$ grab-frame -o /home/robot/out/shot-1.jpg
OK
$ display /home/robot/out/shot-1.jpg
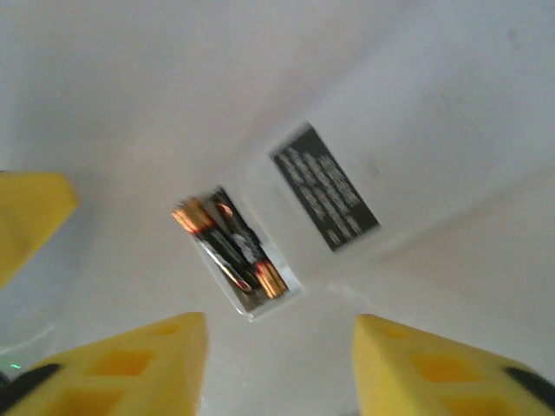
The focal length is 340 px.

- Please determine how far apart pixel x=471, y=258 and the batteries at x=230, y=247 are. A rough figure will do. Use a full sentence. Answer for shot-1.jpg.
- Taking depth into account, pixel x=471, y=258 and the batteries at x=230, y=247 are 8 cm apart.
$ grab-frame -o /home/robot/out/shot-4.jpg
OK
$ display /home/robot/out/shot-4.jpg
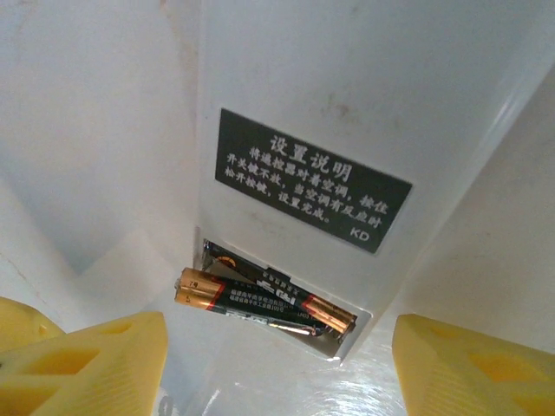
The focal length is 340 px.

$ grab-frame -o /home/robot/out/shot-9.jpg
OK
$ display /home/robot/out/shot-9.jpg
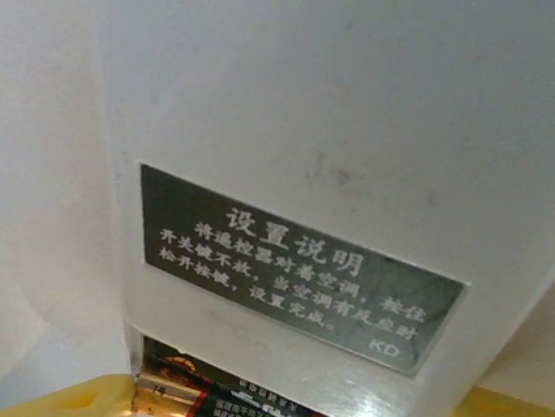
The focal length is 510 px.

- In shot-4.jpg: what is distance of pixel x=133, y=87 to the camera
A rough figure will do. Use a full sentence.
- Pixel x=133, y=87 sits 10 cm from the camera.
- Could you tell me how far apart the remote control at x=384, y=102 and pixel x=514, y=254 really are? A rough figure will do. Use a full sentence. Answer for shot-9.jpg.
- A straight line from the remote control at x=384, y=102 to pixel x=514, y=254 would be 2 cm long.
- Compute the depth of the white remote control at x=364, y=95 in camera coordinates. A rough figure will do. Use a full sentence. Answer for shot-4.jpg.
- The distance from the camera to the white remote control at x=364, y=95 is 5 cm.
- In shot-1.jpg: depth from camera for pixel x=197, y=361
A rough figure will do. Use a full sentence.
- Pixel x=197, y=361 has a depth from the camera of 8 cm.
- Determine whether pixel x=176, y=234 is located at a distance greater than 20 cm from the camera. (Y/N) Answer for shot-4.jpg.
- N
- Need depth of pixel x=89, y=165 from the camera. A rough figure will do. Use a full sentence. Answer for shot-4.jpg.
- The depth at pixel x=89, y=165 is 13 cm.
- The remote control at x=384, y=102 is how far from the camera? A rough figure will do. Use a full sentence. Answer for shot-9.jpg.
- The z-distance from the camera to the remote control at x=384, y=102 is 5 cm.
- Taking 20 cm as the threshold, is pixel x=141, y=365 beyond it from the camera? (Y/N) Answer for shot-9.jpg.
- N
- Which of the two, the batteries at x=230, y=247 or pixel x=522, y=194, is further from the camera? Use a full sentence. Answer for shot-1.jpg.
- In terms of distance to the camera, between the batteries at x=230, y=247 and pixel x=522, y=194 the larger belongs to the batteries at x=230, y=247.
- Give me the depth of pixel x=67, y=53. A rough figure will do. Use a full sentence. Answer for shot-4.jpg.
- Seen from the camera, pixel x=67, y=53 lies at a depth of 10 cm.
